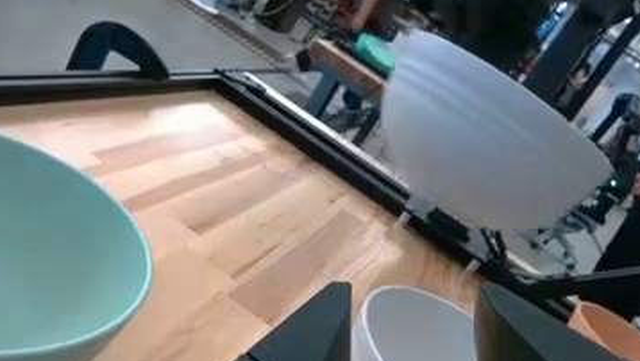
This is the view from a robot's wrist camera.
- pixel column 158, row 354 camera range (cm): 33.0
- pixel column 571, row 65 depth value (cm): 40.3
- measured distance pixel column 610, row 335 to pixel column 503, row 268 (cm): 16.4
- pixel column 610, row 335 range from camera (cm): 60.3
- closer: pixel column 88, row 122 or pixel column 553, row 18: pixel column 553, row 18
